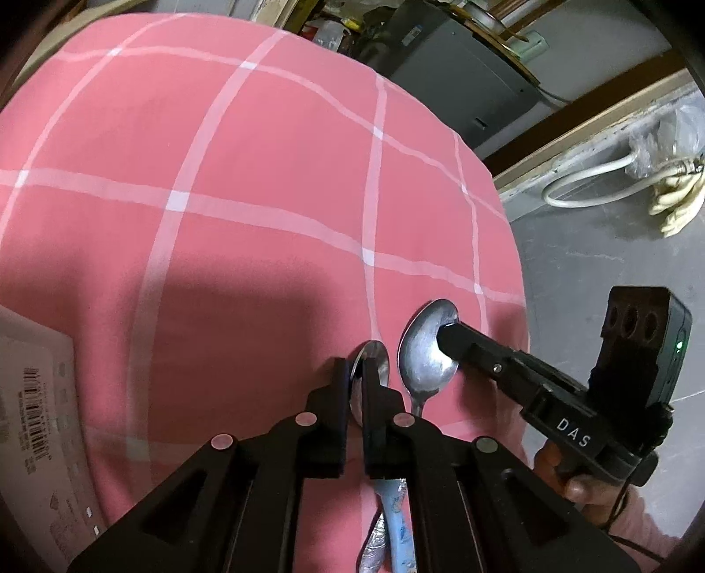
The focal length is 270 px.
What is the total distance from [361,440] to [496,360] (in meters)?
0.083

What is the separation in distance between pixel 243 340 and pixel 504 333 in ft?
0.657

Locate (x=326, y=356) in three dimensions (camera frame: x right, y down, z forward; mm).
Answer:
(-12, 26, 117)

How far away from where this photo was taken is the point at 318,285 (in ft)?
0.403

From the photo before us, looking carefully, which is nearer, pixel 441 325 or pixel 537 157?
pixel 441 325

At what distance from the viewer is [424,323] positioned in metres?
0.150

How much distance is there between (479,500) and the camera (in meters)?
0.048

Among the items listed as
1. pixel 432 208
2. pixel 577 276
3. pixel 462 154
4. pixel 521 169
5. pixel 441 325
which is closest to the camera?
pixel 441 325

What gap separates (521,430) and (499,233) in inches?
7.68

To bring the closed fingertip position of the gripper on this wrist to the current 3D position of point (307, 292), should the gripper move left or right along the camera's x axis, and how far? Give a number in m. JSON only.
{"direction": "left", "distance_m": 0.021}

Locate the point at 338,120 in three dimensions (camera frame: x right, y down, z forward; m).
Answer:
(-0.010, -0.115, 0.150)

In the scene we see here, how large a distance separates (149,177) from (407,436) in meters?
0.140

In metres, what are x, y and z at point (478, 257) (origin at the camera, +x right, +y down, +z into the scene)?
(0.104, -0.033, 0.207)

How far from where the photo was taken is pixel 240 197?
4.23 inches

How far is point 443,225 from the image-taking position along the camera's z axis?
189mm

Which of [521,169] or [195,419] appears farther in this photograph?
[521,169]

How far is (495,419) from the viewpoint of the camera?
0.166 m

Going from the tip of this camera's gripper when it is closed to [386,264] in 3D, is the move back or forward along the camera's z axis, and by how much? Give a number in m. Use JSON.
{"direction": "forward", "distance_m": 0.019}

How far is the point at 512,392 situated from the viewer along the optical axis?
0.376 feet

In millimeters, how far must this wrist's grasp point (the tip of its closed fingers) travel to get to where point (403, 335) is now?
34

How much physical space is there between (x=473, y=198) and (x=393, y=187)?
11.2 cm

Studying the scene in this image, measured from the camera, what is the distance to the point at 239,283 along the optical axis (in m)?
0.103

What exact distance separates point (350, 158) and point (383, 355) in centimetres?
11.6

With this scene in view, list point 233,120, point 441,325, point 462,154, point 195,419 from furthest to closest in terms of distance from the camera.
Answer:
point 462,154, point 441,325, point 233,120, point 195,419

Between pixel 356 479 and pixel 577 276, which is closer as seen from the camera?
pixel 356 479

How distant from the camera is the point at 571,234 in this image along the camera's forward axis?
53.5cm

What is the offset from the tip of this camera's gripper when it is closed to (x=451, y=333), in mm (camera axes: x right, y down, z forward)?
(57, -14, 19)
